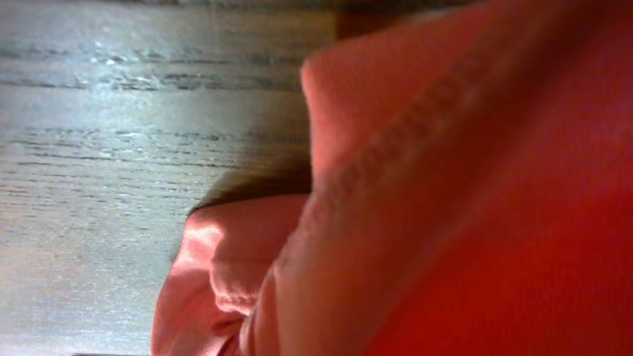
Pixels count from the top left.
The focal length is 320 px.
[request] Checking: how far is the spot at 282,295 from my camera right now? In inches, please.
[reply] Around 3 inches
[request] Tell me the distance from the viewpoint to the spot at 318,278. In inches, please.
[reply] Around 3 inches
[request] What distance is the spot at 347,311 from the camera at? In inches, please.
[reply] Around 3 inches
